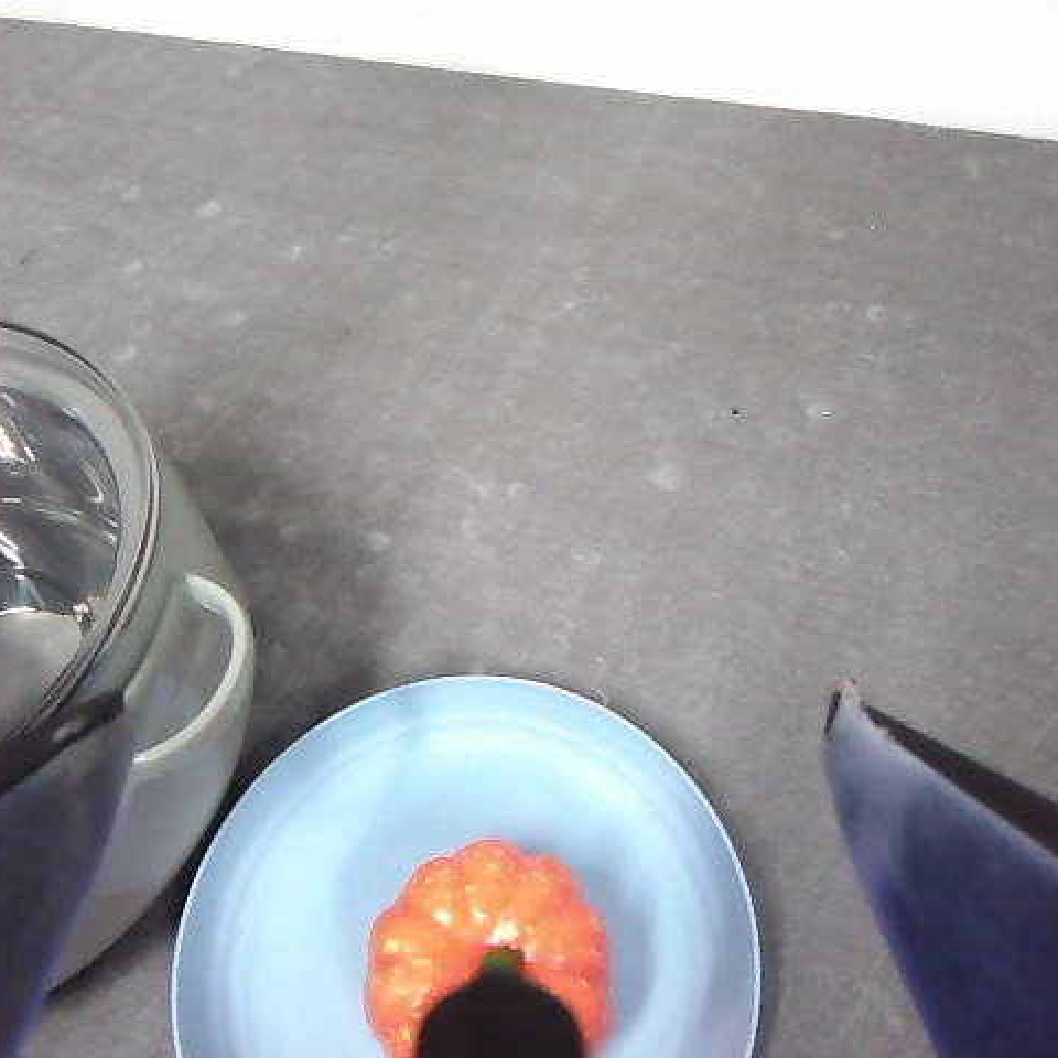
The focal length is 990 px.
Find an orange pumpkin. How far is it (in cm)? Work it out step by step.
Position in the image: (488, 902)
Opposite edges: (372, 950), (605, 945)
Size in the image = sqrt((605 - 372)^2 + (950 - 945)^2) = 233 px
Real size ≈ 7.3 cm
Distance = focal length * real size / size in the image = 990 * 7.3 / 233 = 31.0 cm
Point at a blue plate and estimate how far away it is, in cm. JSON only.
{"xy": [433, 765], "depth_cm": 40.0}
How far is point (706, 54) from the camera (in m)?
0.67
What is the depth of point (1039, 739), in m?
0.39
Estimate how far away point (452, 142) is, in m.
0.68
